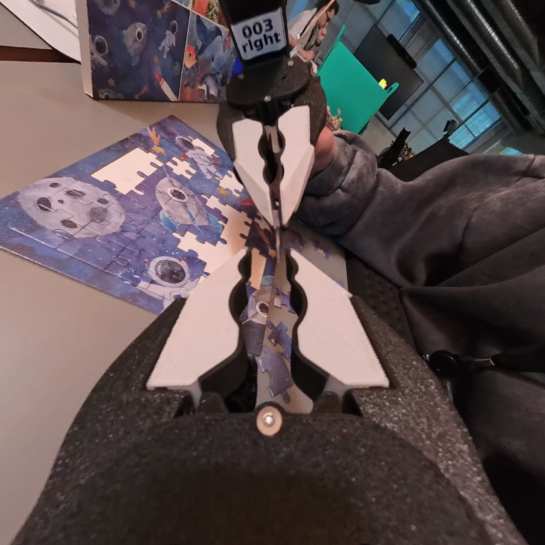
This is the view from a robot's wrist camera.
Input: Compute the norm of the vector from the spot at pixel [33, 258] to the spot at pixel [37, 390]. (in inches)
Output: distance from the spot at pixel [33, 258] to the spot at pixel [37, 390] is roughly 3.3in
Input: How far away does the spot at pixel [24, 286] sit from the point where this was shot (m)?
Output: The estimated depth of the spot at pixel [24, 286] from the camera is 0.137m.
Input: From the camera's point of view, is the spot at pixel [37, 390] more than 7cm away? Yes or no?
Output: Yes
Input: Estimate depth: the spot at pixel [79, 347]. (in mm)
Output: The estimated depth of the spot at pixel [79, 347] from the camera is 136mm.
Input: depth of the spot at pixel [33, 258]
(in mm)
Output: From the lens, the spot at pixel [33, 258] is about 147mm away.
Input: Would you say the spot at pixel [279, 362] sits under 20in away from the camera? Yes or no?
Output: Yes
